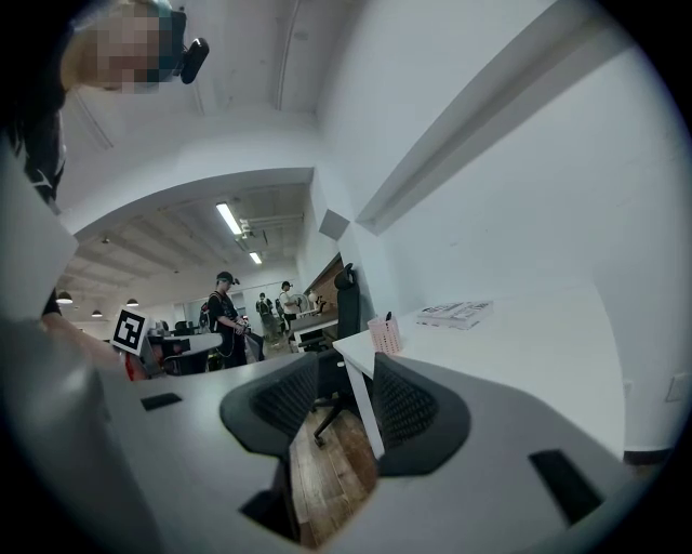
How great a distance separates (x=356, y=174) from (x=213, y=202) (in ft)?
10.69

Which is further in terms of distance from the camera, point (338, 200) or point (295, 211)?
point (295, 211)

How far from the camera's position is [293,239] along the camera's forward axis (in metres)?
4.82

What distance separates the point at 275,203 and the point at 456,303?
362.1 centimetres

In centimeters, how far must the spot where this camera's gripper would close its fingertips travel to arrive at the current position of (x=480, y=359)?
34.3

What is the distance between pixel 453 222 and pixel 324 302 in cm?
262.4

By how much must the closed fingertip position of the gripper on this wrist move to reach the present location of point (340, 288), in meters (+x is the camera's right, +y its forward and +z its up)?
(-0.045, 1.252, -0.063)

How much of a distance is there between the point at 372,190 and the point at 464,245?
601mm

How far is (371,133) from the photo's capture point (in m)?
0.78

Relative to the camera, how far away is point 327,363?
0.89 m

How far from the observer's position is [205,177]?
1023 mm

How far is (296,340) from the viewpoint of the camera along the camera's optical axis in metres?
1.50

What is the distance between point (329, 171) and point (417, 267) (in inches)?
42.55

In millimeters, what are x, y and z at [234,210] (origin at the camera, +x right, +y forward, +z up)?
(-2352, 2913, 1345)

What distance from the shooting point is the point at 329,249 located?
2102 mm

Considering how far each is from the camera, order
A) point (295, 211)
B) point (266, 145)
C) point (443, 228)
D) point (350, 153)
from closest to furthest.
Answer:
point (443, 228)
point (350, 153)
point (266, 145)
point (295, 211)

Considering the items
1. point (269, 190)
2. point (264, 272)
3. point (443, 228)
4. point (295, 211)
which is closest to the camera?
point (443, 228)

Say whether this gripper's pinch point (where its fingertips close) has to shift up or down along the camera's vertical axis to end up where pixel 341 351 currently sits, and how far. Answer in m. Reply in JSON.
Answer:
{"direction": "down", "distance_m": 0.240}

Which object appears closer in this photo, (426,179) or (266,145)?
(426,179)

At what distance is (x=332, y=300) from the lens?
2908 mm

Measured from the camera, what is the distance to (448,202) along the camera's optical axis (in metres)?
0.65

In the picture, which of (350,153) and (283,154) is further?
(283,154)

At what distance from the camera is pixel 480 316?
0.43 metres

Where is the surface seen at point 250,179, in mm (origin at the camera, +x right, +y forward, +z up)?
(-873, 1241, 869)

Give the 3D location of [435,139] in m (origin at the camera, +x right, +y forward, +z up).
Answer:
(0.377, 0.524, 0.574)

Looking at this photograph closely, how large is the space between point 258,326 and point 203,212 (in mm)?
3738

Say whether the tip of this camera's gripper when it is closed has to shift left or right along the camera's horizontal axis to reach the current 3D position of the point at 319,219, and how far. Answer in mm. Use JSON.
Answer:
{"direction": "left", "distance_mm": 239}
